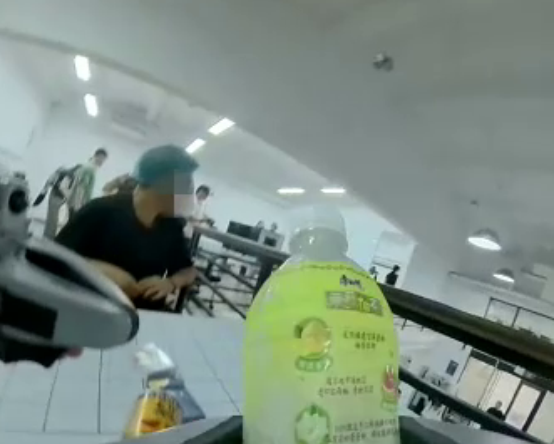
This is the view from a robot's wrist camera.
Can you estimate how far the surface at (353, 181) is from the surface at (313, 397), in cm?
About 381.3 centimetres

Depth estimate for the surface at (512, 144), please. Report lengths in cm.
About 265.0 centimetres

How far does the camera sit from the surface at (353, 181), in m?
About 3.651 metres

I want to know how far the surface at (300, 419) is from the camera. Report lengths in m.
About 0.055 metres

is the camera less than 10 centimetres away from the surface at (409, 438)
Yes

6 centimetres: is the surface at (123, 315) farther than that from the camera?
Yes

